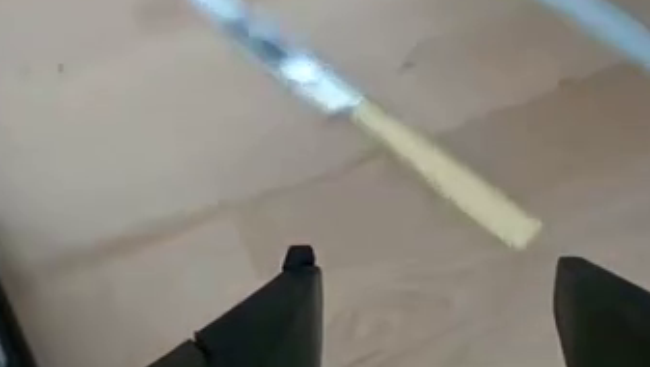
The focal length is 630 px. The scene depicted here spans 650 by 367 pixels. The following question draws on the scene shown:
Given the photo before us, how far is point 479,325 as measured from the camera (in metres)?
0.329

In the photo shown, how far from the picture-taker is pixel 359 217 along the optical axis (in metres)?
0.323

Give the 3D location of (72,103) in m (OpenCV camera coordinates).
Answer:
(-0.124, -0.040, 0.318)

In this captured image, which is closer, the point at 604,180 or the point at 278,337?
the point at 278,337

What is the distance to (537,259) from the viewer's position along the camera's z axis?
1.066 feet

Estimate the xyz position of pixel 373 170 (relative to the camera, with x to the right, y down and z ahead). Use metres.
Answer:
(0.025, -0.006, 0.320)

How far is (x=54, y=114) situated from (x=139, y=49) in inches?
2.09

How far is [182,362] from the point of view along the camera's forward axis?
0.071 meters

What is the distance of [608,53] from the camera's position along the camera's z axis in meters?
0.313

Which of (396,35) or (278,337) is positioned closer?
(278,337)

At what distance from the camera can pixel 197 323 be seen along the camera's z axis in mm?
330

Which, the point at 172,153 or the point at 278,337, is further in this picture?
the point at 172,153

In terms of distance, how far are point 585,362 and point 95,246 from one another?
281mm

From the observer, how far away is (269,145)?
0.319m

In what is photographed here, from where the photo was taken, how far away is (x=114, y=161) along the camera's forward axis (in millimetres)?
321

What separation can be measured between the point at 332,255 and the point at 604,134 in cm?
15.7

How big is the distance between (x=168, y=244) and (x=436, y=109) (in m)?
0.153

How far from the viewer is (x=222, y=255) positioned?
326 mm

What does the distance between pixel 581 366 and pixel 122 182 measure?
0.887 ft

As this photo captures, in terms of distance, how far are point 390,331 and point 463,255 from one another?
5.5 centimetres

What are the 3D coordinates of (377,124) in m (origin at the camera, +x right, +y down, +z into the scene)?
(0.027, -0.030, 0.317)
